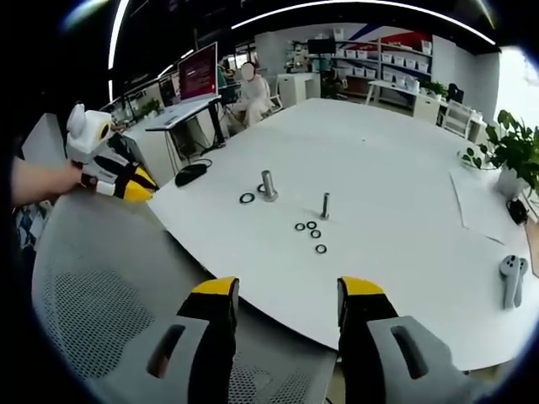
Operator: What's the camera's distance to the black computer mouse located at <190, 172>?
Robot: 19.3 inches.
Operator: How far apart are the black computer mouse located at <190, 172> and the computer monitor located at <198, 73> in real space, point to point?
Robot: 19.8 inches.
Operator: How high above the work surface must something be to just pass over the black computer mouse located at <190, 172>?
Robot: 0.9 inches.
